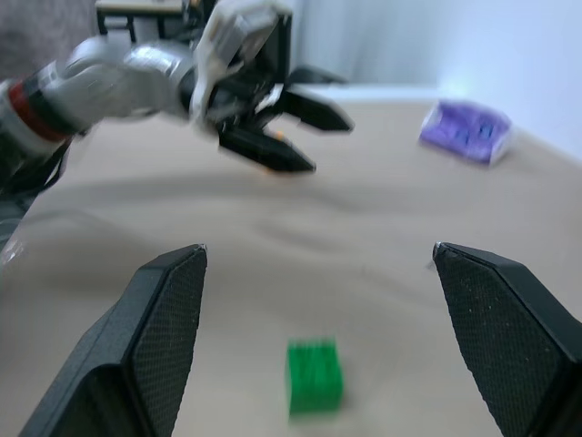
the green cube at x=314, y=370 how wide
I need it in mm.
Roughly 31 mm
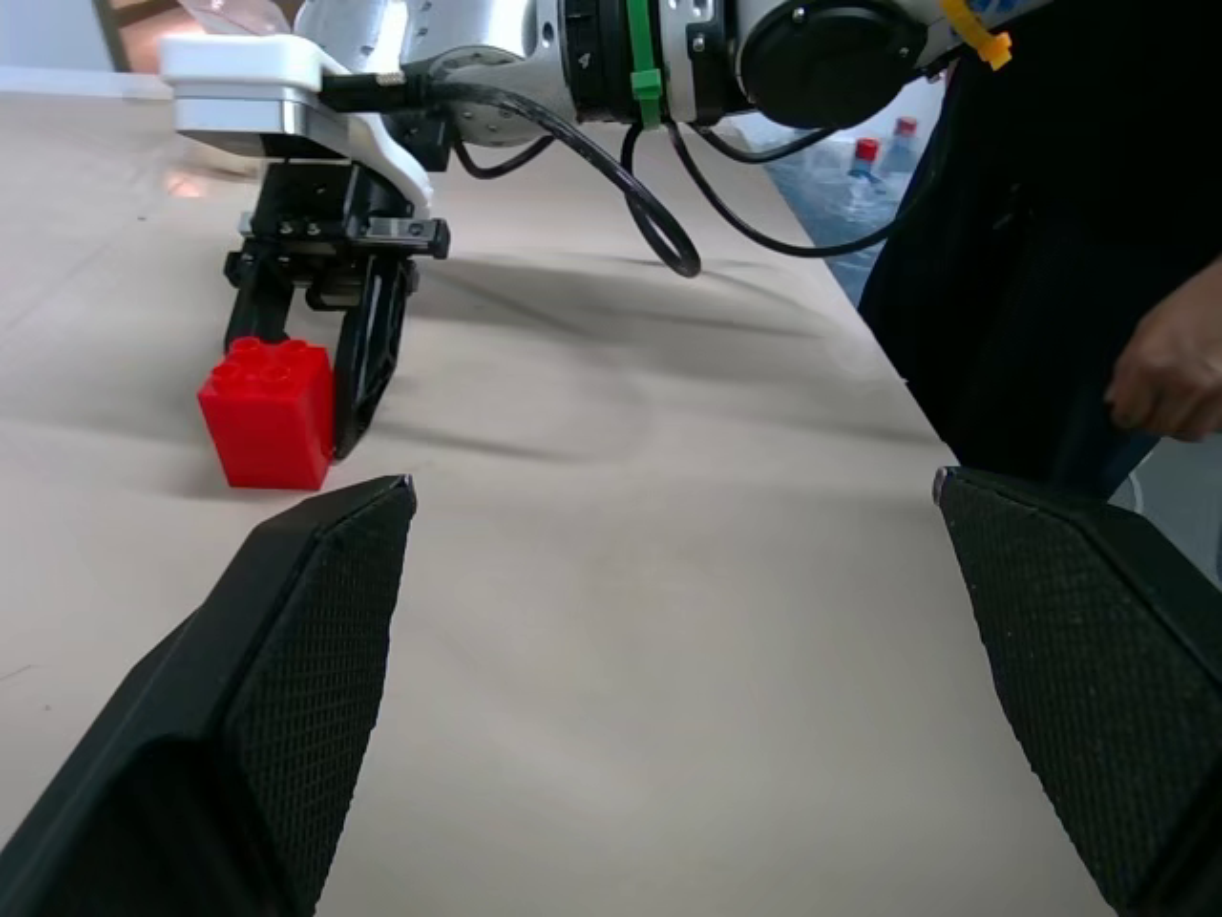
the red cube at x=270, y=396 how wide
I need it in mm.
Roughly 39 mm
